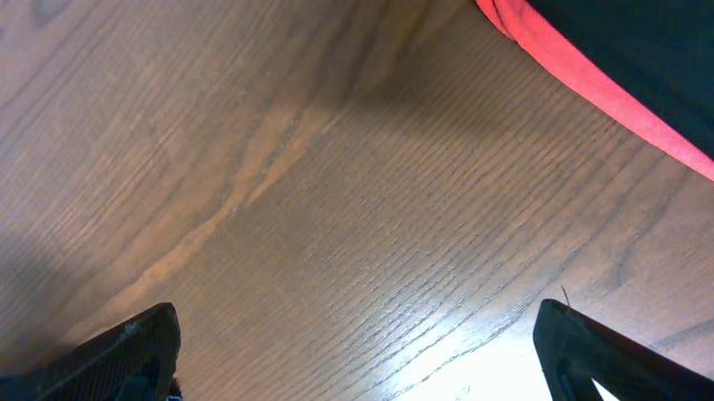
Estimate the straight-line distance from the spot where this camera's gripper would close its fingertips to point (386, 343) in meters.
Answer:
0.154

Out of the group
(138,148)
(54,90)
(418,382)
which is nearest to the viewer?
(418,382)

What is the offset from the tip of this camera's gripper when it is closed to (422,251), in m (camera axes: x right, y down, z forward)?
(0.043, -0.002, 0.132)

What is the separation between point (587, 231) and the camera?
0.202 meters

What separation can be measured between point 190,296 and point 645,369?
281 mm

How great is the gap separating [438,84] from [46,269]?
14.28 inches

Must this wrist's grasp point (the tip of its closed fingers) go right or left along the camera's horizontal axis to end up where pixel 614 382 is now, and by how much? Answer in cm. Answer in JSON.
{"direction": "right", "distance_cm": 4.7}

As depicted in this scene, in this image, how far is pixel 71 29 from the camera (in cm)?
29.9

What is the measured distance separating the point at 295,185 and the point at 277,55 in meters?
0.091

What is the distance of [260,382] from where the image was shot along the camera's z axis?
262 mm

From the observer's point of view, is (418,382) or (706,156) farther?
(418,382)

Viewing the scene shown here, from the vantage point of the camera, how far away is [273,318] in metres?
0.257

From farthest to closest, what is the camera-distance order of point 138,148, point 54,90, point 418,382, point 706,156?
1. point 54,90
2. point 138,148
3. point 418,382
4. point 706,156

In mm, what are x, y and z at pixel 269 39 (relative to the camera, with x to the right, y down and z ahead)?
(-59, -111, 251)

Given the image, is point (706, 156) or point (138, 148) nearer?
point (706, 156)

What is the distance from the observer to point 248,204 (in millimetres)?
259

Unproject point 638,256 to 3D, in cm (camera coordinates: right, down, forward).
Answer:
(15.5, 3.2, 19.5)

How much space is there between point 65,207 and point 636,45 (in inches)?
16.64

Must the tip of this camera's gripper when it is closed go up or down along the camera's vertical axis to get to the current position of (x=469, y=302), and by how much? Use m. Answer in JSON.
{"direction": "down", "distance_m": 0.028}

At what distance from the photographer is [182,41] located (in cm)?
27.0

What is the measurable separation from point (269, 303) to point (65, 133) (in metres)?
0.232

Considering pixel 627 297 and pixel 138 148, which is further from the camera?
pixel 138 148

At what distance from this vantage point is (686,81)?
18.0 centimetres

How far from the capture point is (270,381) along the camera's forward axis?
0.259 metres

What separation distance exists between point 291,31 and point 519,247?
203 millimetres

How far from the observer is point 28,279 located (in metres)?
0.323

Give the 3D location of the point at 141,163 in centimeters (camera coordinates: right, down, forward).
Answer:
(-16.8, -2.8, 28.5)
